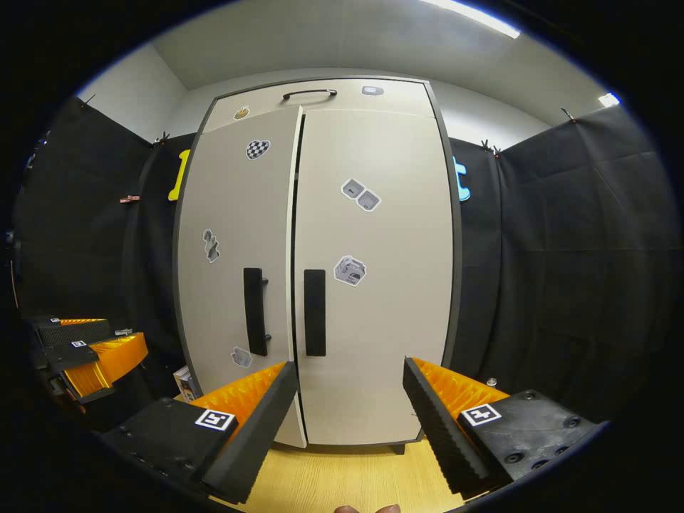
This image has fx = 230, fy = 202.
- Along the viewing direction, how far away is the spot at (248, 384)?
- The spot at (248, 384) lies at roughly 10.1 cm from the camera.
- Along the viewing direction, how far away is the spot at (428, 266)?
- The spot at (428, 266) lies at roughly 34.0 cm from the camera.
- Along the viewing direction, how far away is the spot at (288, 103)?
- The spot at (288, 103) lies at roughly 36.6 cm from the camera.
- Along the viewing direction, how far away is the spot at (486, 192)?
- The spot at (486, 192) lies at roughly 101.2 cm from the camera.
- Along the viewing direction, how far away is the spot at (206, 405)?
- The spot at (206, 405) lies at roughly 7.1 cm from the camera.
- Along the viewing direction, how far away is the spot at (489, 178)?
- The spot at (489, 178) lies at roughly 102.0 cm from the camera.
